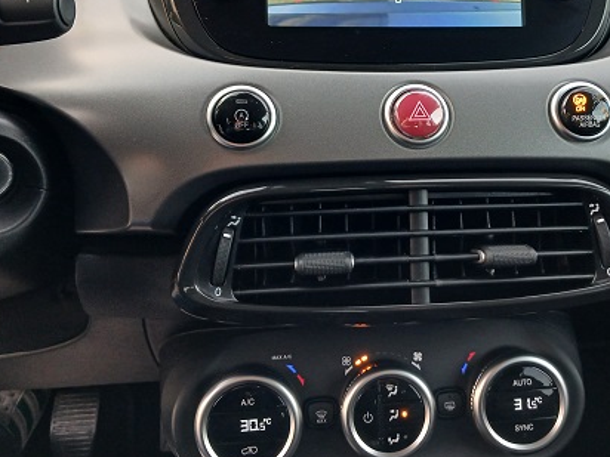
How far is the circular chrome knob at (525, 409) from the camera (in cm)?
45.9
